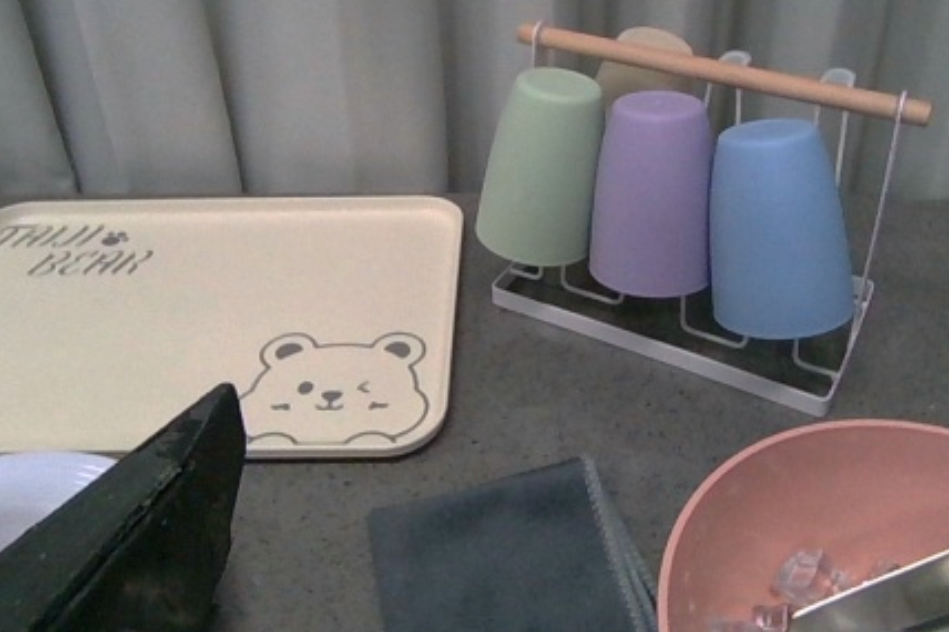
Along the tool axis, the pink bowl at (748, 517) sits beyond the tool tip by 18.2 cm.
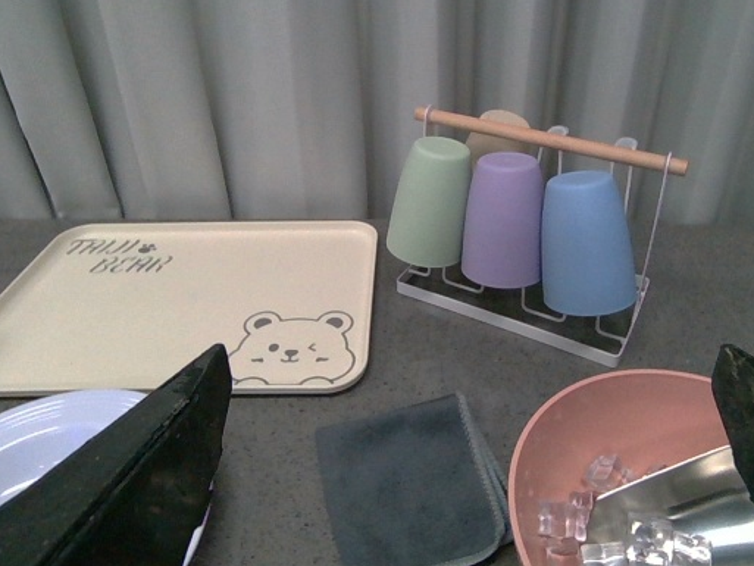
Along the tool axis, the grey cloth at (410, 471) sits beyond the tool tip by 20.1 cm.
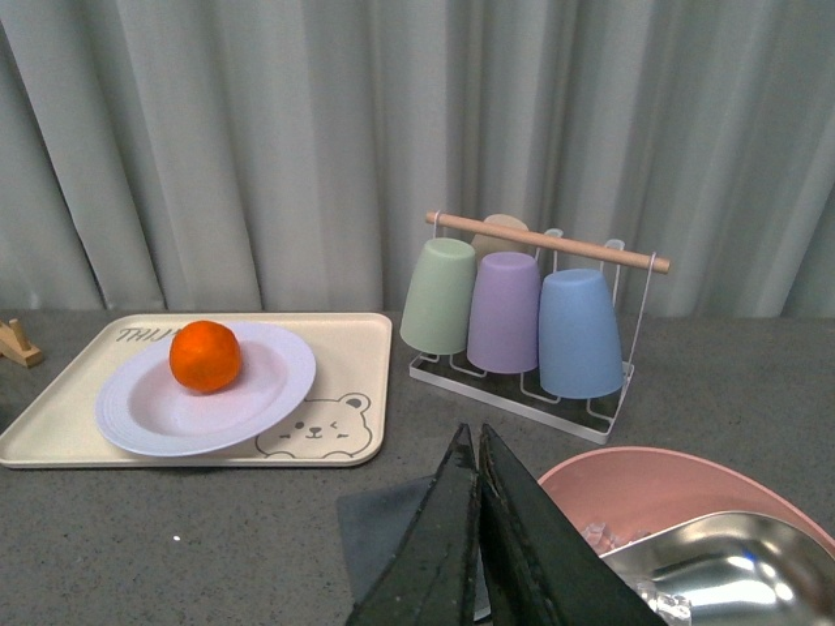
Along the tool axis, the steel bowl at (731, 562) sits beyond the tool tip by 12.5 cm.
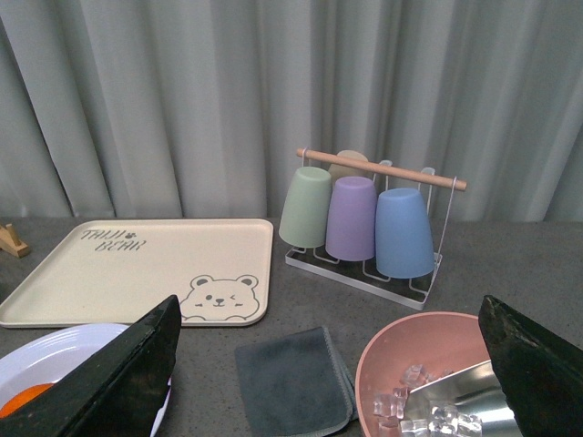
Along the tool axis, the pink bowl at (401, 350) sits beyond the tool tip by 18.6 cm.
